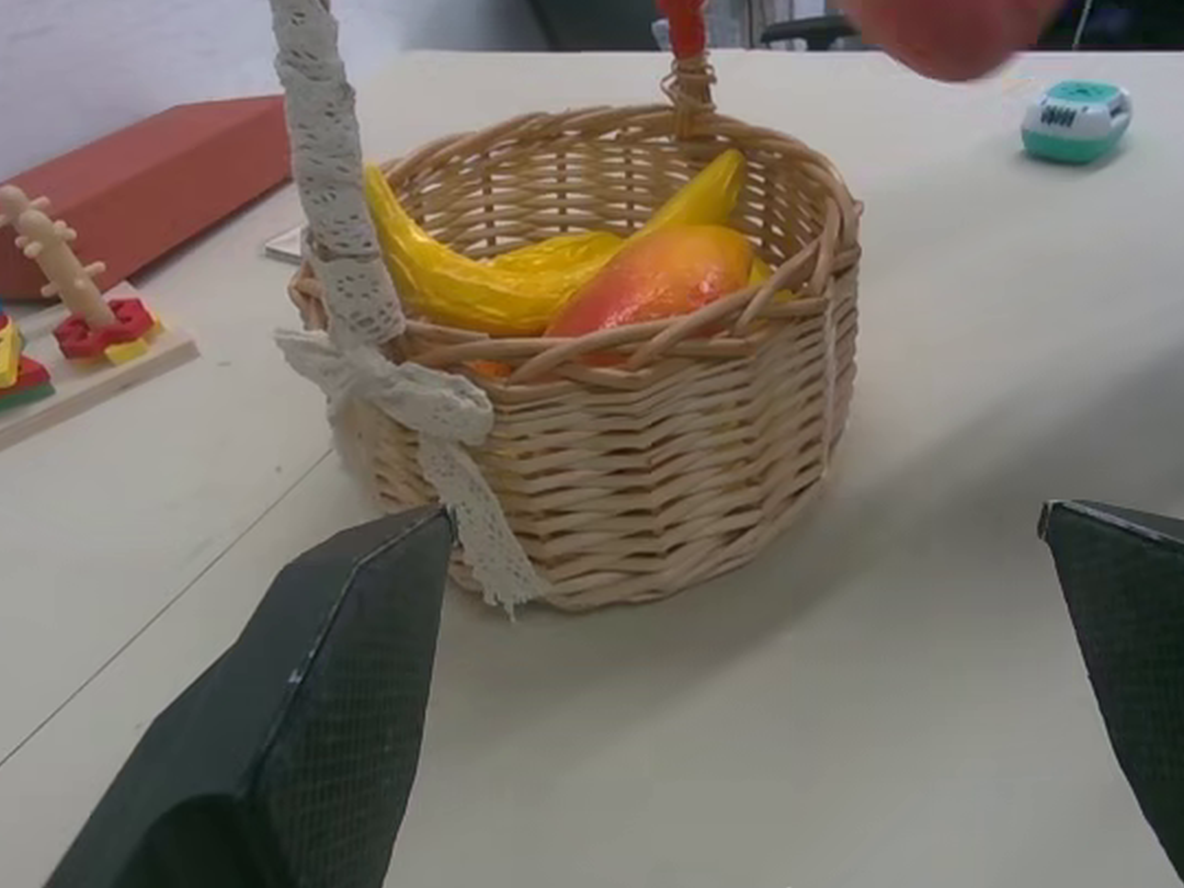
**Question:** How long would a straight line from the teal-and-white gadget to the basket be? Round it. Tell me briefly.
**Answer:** About 41 cm apart.

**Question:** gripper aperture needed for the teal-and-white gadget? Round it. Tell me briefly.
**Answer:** 6 cm or so.

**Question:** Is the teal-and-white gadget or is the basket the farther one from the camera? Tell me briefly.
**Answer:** the teal-and-white gadget

